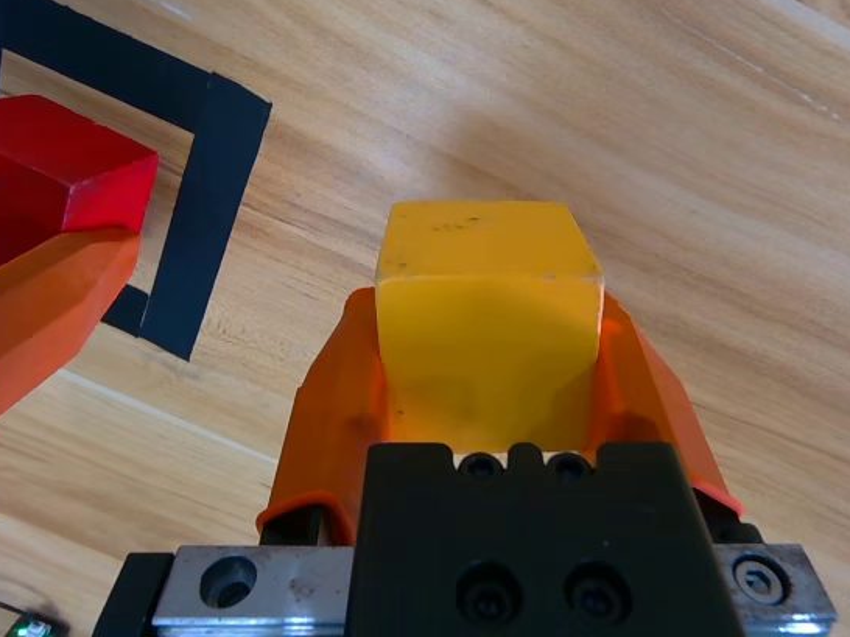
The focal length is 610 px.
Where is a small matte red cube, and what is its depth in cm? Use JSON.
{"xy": [45, 173], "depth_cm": 14.5}
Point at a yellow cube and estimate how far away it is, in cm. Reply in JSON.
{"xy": [489, 285], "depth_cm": 11.1}
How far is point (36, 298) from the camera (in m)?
0.13
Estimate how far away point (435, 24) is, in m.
0.17
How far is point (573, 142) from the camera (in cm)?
18.0
